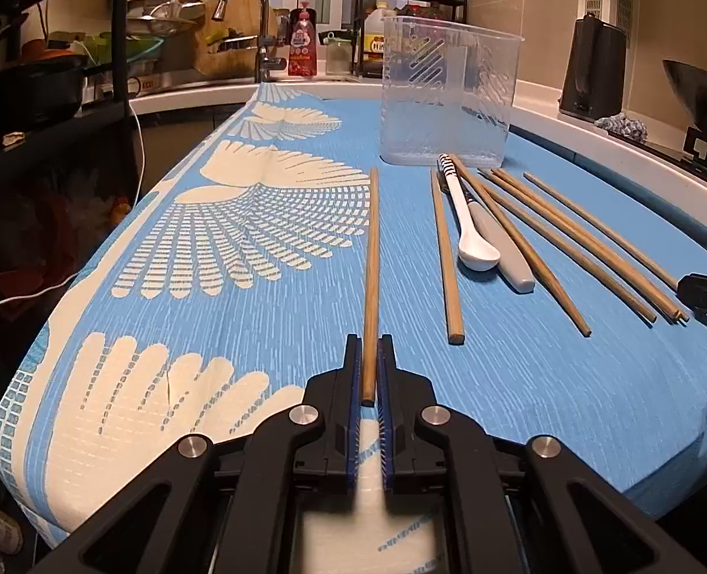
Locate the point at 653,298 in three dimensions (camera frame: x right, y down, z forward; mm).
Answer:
(174, 12, 154)

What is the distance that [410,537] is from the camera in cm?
7.9

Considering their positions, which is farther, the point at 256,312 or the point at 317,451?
the point at 256,312

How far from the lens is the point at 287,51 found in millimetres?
1073

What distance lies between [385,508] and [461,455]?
1.41 inches

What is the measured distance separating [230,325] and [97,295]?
0.072 meters

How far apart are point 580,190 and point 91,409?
435mm

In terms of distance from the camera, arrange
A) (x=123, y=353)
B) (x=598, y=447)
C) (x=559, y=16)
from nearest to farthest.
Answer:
(x=598, y=447)
(x=123, y=353)
(x=559, y=16)

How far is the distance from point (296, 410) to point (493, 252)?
0.470ft

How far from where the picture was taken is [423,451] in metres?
0.072

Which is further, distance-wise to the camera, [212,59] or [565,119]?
[212,59]

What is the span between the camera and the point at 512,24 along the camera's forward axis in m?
0.776

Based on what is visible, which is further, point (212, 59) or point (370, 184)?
point (212, 59)

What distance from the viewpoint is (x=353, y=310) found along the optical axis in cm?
15.7

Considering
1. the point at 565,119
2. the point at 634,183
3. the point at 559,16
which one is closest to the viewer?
the point at 634,183

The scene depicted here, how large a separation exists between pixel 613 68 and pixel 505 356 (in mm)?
788

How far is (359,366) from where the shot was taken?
0.109 metres

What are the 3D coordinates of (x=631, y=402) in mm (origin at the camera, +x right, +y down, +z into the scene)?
(109, 49, 105)

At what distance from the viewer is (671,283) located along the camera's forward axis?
0.571 feet

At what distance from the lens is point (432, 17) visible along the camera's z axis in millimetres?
990

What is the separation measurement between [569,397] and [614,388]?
0.024 m

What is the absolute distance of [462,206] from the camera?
0.235m

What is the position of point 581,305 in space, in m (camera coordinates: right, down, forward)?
(0.117, 0.012, 0.157)
